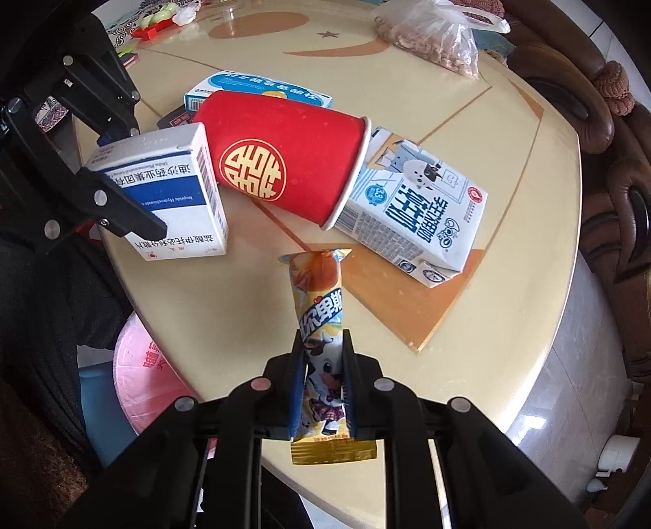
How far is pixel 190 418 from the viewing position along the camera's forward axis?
58 millimetres

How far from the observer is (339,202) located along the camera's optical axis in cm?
10.9

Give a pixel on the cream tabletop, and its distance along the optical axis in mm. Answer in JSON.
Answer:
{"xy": [467, 349], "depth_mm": 145}

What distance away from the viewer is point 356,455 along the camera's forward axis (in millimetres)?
89

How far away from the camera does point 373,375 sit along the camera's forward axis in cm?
8.5

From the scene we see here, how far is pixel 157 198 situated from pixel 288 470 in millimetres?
170

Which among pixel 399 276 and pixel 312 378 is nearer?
pixel 312 378

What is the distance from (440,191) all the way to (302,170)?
0.078 m

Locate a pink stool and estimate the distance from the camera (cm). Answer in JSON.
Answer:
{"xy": [142, 386], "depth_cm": 34.6}

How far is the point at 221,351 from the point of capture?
140 mm

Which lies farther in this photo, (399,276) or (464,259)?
(399,276)

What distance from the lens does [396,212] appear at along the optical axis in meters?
0.119

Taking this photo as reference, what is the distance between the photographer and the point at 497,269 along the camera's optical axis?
0.161 m

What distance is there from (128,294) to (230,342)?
97 mm

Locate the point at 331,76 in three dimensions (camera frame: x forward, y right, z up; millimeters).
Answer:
(217, 11, 223)

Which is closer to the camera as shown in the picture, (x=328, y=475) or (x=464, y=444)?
(x=464, y=444)

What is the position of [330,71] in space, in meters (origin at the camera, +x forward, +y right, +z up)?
(0.220, 0.009, 0.237)

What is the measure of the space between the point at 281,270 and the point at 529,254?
21.3cm

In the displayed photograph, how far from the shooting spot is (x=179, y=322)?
14.4 centimetres
